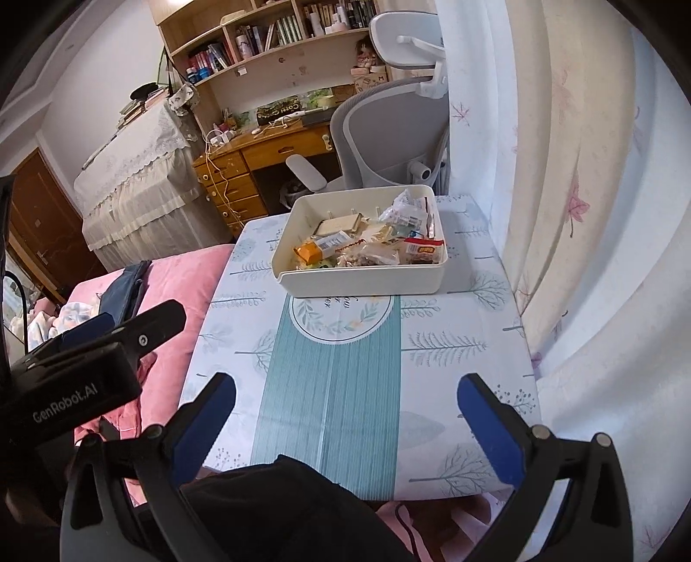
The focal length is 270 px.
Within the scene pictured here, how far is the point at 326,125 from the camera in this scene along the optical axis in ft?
3.420

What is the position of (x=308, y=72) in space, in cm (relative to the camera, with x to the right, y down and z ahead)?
(-23.9, -137.9, 117.4)

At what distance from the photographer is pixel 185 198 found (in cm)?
129.5

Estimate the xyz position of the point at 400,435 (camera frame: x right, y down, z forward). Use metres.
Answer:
(0.076, 0.197, 0.336)

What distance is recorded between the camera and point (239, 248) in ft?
2.201

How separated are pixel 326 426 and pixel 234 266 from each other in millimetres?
456

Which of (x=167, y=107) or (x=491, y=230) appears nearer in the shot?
(x=491, y=230)

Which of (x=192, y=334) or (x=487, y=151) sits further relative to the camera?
(x=192, y=334)

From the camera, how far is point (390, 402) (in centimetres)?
37.0

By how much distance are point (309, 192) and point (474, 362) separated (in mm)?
1507

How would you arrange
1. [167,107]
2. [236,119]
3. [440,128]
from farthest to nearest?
[236,119] → [167,107] → [440,128]

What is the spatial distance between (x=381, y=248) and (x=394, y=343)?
0.527 ft

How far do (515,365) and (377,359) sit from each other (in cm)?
23.0

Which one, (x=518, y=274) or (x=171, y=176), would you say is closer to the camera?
(x=518, y=274)

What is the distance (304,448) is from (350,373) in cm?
14.1

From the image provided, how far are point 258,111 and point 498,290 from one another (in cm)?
160.3

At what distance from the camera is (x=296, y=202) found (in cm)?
57.9

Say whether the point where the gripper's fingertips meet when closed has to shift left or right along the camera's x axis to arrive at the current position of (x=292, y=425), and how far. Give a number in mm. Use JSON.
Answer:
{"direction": "left", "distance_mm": 86}

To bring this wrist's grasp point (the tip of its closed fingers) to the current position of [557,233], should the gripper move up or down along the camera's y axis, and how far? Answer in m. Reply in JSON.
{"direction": "up", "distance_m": 0.115}

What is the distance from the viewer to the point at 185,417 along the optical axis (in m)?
0.078

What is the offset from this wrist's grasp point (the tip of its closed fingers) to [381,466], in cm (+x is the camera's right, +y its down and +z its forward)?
(4.7, 19.9, 18.6)

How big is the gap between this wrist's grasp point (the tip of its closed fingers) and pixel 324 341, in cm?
32.9

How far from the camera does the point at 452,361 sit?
386 millimetres

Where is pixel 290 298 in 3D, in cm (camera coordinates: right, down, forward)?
(-11.4, 0.0, 52.7)

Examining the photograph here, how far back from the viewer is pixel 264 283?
567 mm

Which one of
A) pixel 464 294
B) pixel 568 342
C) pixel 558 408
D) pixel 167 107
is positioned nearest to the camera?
pixel 558 408

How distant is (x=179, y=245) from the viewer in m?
1.557
